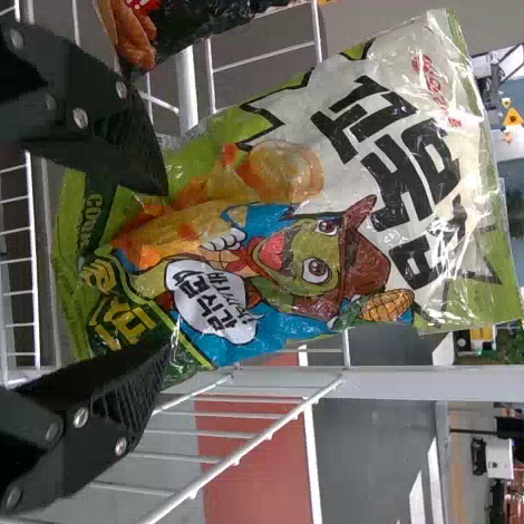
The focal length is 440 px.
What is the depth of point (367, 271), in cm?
20.7
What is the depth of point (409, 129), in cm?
21.6
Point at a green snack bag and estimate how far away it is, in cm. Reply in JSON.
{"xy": [332, 202], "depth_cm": 19.6}
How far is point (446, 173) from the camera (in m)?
0.222
